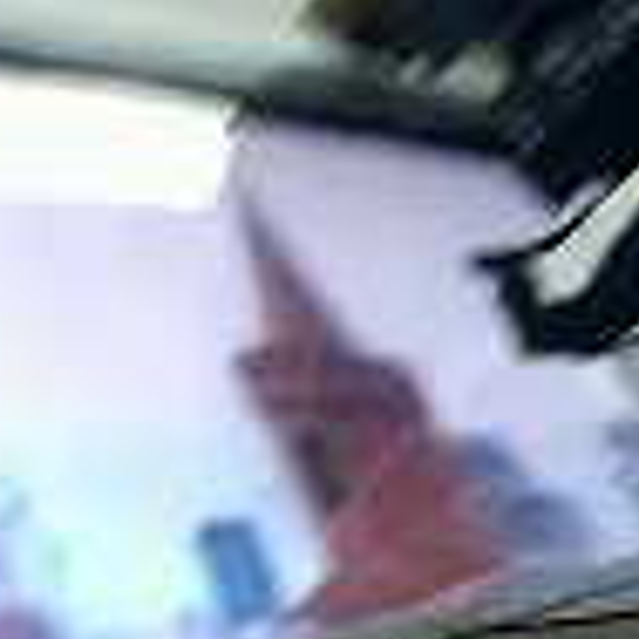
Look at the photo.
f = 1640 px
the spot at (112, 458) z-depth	95 centimeters
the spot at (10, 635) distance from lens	84 centimeters
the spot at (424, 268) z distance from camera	125 centimeters
